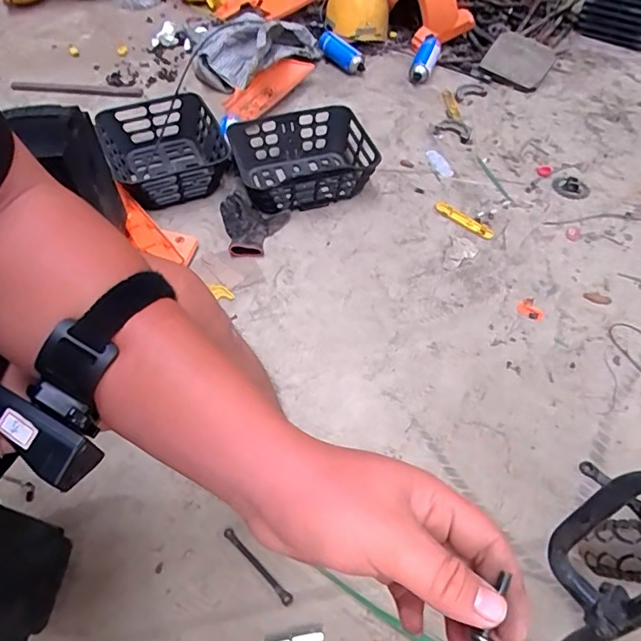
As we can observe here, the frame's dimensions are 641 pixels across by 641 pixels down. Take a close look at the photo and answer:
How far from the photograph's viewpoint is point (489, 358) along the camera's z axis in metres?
0.962

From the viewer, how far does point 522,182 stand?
4.104 feet

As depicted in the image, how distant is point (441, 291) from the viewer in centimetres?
104.9

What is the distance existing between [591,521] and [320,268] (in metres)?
0.754

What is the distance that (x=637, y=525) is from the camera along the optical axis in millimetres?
539

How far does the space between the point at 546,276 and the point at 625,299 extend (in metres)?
0.161

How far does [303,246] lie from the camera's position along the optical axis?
110.7cm

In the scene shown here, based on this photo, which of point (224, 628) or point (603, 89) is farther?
point (603, 89)

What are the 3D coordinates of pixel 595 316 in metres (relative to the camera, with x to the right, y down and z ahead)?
(0.550, -0.009, 1.023)

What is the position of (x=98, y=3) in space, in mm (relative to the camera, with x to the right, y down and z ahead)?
(-730, -1040, 1682)

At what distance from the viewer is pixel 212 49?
4.635ft

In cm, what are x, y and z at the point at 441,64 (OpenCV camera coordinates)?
(36.0, -76.4, 153.0)

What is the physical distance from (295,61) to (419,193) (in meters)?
0.549

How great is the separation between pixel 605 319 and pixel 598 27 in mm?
1218

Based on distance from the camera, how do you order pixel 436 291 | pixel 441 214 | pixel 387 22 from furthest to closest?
1. pixel 387 22
2. pixel 441 214
3. pixel 436 291

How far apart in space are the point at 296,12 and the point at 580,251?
4.002 ft

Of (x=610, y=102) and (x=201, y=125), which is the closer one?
(x=201, y=125)

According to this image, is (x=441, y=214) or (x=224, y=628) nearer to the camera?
(x=224, y=628)

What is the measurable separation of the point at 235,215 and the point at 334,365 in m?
0.418

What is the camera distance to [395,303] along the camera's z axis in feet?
3.375

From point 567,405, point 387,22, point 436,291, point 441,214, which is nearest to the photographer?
point 567,405

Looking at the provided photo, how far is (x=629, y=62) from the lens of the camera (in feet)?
5.223

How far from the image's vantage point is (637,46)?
5.800ft
